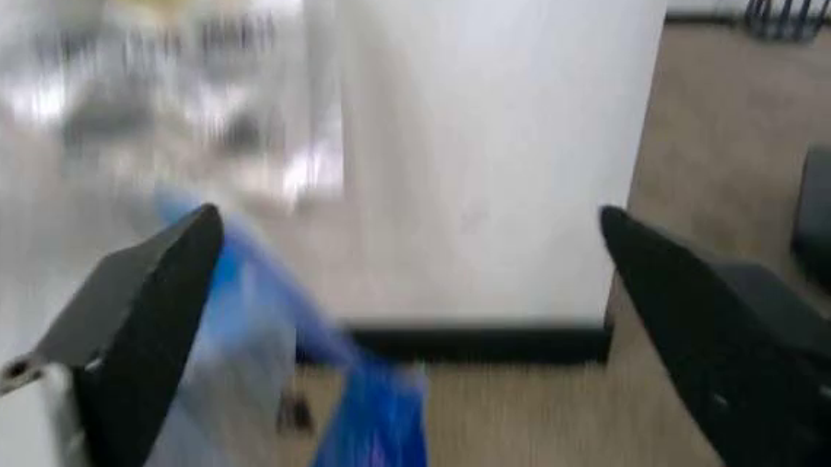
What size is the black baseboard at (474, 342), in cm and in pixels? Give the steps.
Real size ≈ 31.0 cm
Edges: (357, 342), (609, 344)
Size in the image = √((609 - 357)² + (344 - 342)²) = 252 px
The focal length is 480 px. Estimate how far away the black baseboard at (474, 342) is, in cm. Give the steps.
Distance from the camera = focal length × real size / size in the image = 480 × 31.0 / 252 = 59.0 cm
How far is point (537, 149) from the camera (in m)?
0.51
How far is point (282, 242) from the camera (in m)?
0.53
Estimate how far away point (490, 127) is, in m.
0.50
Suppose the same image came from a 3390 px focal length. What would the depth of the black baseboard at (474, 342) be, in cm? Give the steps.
Distance from the camera = focal length × real size / size in the image = 3390 × 31.0 / 252 = 417.0 cm
